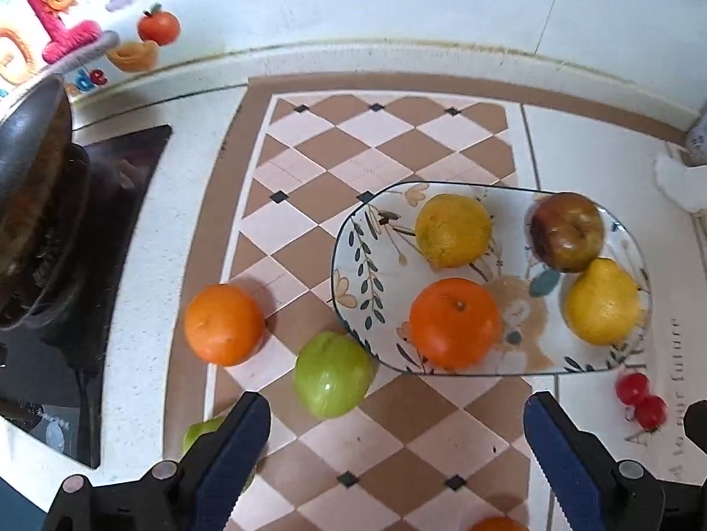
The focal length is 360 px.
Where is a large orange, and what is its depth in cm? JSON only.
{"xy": [452, 318], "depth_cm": 22.8}
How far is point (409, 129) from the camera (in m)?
0.34
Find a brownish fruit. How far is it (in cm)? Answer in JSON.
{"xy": [567, 228], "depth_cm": 24.4}
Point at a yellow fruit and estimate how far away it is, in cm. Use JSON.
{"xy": [452, 225], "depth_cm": 24.7}
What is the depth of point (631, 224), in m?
0.32
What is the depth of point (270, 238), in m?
0.31
